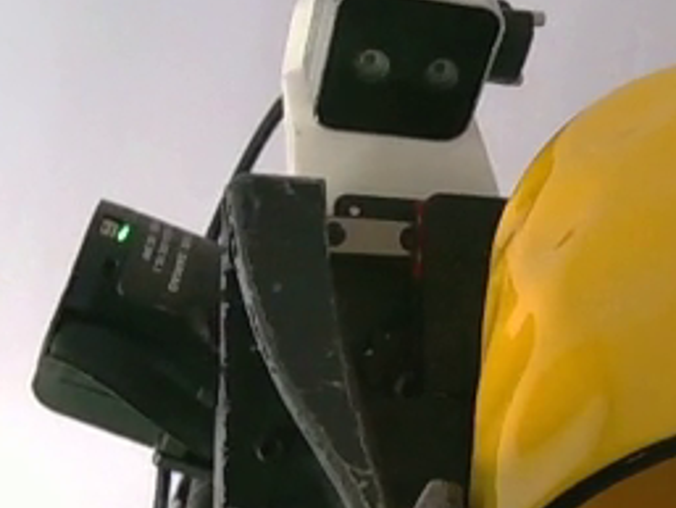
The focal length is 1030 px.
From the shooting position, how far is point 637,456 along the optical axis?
0.103 m

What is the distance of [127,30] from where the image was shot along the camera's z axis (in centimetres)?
82.0

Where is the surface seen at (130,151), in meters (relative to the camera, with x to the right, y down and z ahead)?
(-0.154, -0.076, 0.833)

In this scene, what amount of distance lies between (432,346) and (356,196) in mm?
45

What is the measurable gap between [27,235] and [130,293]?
0.563 metres

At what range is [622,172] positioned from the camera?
141mm

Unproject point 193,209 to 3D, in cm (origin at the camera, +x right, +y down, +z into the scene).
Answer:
(-10.9, -3.3, 83.8)

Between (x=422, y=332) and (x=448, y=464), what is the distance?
0.034 m

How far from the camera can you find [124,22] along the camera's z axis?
81.9 cm

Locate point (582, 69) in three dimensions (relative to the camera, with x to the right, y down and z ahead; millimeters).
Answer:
(196, -147, 823)

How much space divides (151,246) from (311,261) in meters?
0.102

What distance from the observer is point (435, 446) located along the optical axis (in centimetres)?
24.3

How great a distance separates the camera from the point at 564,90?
0.825 metres

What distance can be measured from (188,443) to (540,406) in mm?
226

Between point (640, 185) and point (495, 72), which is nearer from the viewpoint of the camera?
point (640, 185)

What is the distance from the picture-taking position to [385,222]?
267 millimetres

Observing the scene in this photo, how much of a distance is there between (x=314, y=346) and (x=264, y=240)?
2.8 cm

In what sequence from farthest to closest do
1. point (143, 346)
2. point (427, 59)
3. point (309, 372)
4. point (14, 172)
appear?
point (14, 172)
point (143, 346)
point (427, 59)
point (309, 372)

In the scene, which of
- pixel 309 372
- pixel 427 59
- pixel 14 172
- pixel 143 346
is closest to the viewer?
pixel 309 372

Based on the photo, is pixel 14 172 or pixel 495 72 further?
pixel 14 172

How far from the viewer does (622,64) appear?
0.822 m

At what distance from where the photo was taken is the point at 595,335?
12.1 cm

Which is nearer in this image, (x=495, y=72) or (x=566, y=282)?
(x=566, y=282)
